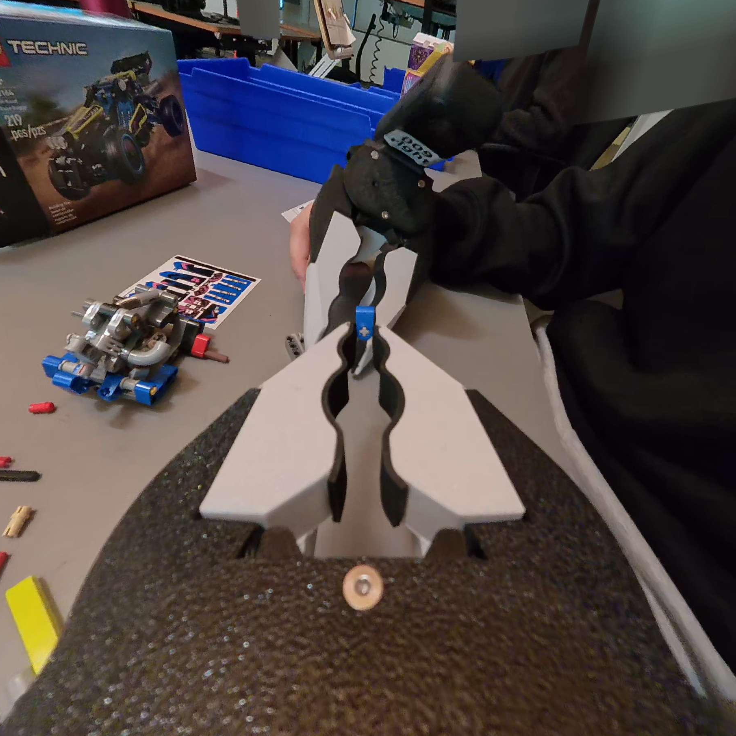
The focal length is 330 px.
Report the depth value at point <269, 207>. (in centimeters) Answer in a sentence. Point <269, 207> appears at a camera distance of 41.7 cm.
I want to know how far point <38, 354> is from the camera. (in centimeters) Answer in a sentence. Point <38, 354> sits 20.9 cm from the camera.
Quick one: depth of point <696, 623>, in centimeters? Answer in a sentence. The camera is separated from point <696, 623> by 22.7 cm.
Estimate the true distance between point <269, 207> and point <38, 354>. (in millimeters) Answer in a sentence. Point <269, 207> and point <38, 354> are 299 mm apart.
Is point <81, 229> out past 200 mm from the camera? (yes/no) yes
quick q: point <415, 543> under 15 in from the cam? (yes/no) yes
